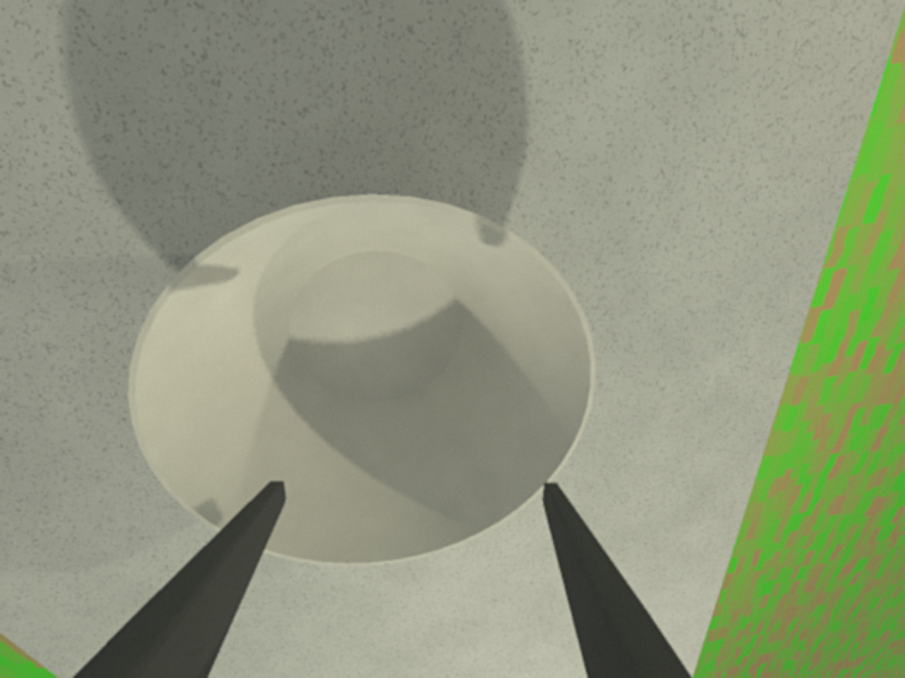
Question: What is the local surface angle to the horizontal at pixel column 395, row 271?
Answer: Roughly 0 deg

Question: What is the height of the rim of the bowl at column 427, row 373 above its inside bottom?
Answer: Roughly 0.075 m

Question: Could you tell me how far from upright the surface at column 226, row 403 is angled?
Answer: Roughly 28 deg

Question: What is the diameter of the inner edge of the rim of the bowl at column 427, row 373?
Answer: Roughly 0.169 m

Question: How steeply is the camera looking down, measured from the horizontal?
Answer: Roughly 59 deg

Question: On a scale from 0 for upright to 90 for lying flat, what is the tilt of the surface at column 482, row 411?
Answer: Roughly 28 deg

